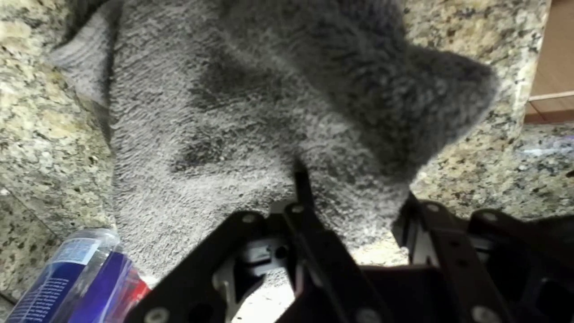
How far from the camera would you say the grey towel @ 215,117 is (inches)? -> 6.8in
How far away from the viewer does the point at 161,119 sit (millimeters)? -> 184mm
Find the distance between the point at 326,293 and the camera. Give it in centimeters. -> 7.8cm
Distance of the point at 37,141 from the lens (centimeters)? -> 29.5cm
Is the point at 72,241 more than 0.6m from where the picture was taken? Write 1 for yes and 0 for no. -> 0
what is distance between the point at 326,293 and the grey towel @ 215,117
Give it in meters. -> 0.120m
